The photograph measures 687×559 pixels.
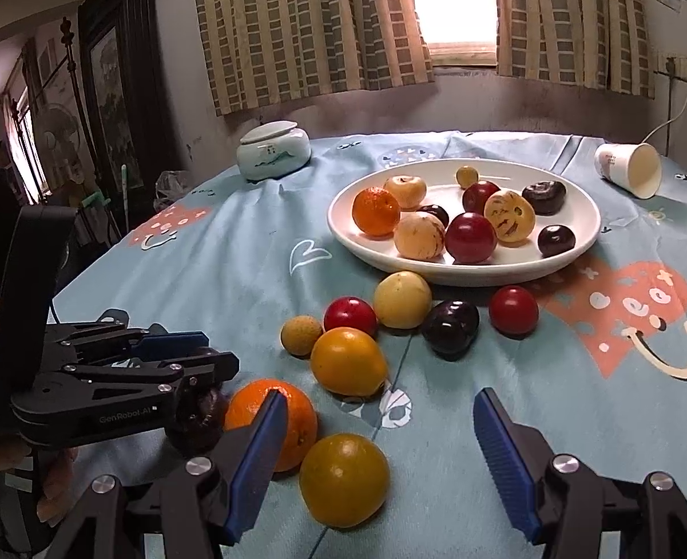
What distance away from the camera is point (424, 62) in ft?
3.009

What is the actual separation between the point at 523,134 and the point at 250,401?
2.060 feet

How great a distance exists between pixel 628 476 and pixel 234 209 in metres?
0.513

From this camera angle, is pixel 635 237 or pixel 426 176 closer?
pixel 635 237

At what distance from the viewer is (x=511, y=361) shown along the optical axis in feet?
0.601

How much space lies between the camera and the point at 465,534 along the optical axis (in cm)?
11.2

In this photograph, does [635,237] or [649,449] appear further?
[635,237]

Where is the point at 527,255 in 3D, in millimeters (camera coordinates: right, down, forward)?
(148, -21, 257)

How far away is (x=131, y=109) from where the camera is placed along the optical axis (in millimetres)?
1285

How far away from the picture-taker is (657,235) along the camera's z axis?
0.241 metres

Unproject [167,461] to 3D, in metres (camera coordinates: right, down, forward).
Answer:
(-0.109, 0.105, 0.171)

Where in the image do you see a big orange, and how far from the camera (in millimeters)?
(298, 426), 150 millimeters

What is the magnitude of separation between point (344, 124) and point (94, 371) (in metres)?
1.227

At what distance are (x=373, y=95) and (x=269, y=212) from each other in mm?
862

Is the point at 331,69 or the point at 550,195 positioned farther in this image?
the point at 331,69

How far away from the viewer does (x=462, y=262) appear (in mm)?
256

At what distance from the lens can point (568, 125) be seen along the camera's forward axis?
2.794 ft

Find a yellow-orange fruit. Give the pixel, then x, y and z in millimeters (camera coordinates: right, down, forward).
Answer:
(344,479), at (-1, 77, 120)

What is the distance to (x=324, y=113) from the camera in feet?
3.934

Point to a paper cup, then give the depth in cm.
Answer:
[629,168], 30.3 cm
